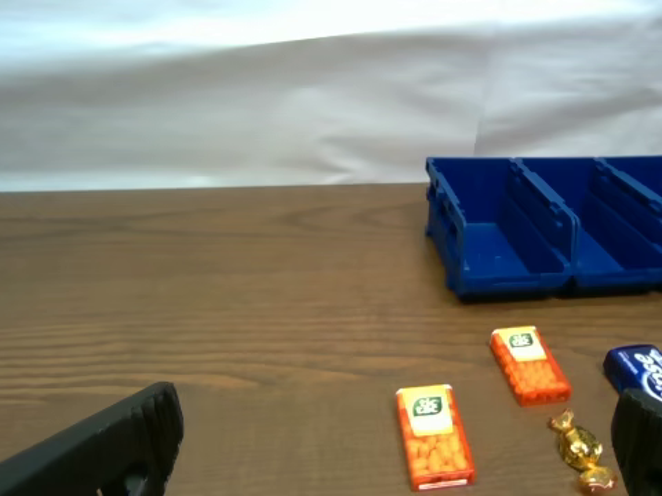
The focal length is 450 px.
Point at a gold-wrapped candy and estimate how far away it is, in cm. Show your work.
Position in the image: (579, 447)
Endpoints: (566, 462), (599, 442)
Span in the image = √((599 − 566)² + (462 − 442)²) = 39 px
Real span ≈ 2.5 cm
Distance from the camera = focal length × real span / span in the image = 450 × 2.5 / 39 = 28.8 cm
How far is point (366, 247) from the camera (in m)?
0.49
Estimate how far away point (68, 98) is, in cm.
52.9
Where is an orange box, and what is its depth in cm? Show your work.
Position in the image: (435, 442)
Endpoints: (405, 442), (464, 431)
Span in the image = √((464 − 405)² + (442 − 431)²) = 60 px
Real span ≈ 3.8 cm
Distance from the camera = focal length × real span / span in the image = 450 × 3.8 / 60 = 28.5 cm
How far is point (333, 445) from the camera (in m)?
0.28
